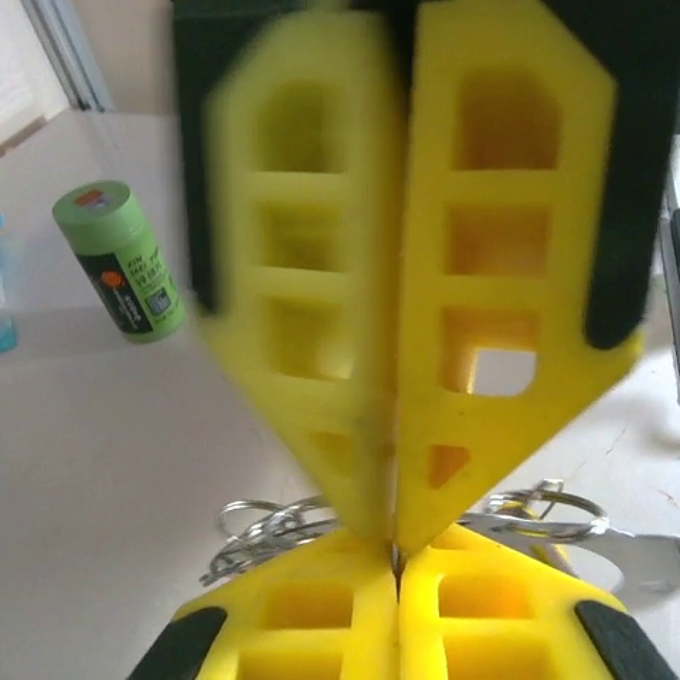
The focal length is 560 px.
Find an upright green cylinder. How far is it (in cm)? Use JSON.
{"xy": [121, 259], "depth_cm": 35.9}
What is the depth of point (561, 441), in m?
0.335
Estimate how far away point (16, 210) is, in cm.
55.1
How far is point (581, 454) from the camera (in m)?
0.328
